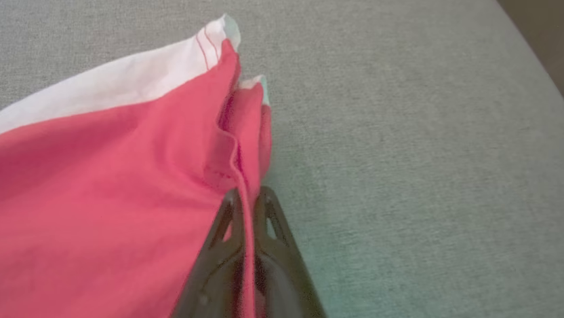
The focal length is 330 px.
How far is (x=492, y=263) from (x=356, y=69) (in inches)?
4.97

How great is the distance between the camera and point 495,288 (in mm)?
164

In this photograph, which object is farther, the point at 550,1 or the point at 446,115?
the point at 550,1

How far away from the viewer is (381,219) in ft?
0.551

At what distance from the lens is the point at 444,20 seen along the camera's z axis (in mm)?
253

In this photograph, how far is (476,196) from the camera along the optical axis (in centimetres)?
18.5

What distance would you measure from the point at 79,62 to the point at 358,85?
16.2 cm

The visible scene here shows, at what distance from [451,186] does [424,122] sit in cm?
4.0

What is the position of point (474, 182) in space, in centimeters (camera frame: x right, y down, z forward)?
(10.2, 1.3, 18.8)

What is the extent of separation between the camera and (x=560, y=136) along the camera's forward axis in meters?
0.221

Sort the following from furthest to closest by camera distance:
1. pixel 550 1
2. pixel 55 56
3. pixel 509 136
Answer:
pixel 550 1 → pixel 509 136 → pixel 55 56

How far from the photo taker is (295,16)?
0.225 metres

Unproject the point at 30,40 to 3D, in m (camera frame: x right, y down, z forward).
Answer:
(-0.149, -0.071, 0.184)

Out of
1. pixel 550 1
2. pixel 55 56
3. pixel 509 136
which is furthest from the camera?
pixel 550 1

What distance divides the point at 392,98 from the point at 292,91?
6.0 centimetres

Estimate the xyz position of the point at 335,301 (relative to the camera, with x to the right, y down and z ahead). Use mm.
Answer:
(23, 62, 147)

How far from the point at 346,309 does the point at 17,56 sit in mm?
222

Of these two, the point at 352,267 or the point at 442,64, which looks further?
the point at 442,64

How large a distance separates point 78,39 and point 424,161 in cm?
21.0

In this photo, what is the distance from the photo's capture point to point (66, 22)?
0.194m

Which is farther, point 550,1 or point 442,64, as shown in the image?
point 550,1

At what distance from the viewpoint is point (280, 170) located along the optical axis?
0.557 feet

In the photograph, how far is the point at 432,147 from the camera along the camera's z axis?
7.62 inches
